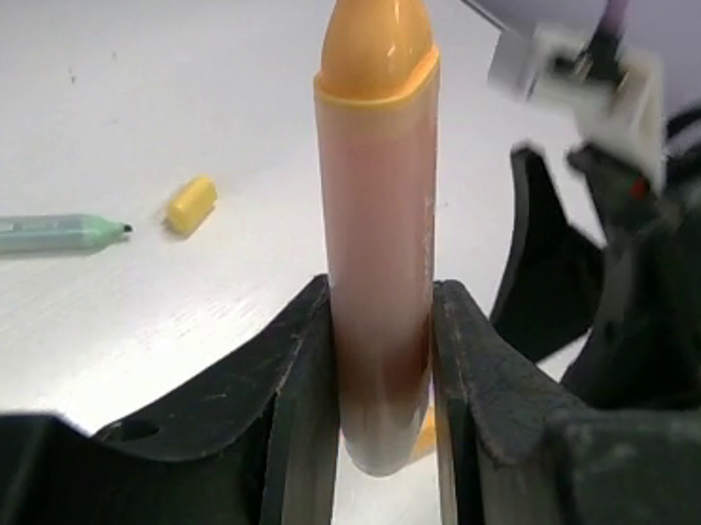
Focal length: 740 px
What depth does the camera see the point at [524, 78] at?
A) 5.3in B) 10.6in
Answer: B
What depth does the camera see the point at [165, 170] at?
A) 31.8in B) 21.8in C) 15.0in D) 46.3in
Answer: B
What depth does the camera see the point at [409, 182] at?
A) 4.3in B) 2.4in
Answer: A
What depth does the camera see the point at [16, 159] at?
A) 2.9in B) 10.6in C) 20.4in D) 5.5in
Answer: C
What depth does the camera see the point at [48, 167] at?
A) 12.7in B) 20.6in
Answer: B
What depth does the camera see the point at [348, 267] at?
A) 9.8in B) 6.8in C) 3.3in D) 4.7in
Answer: D
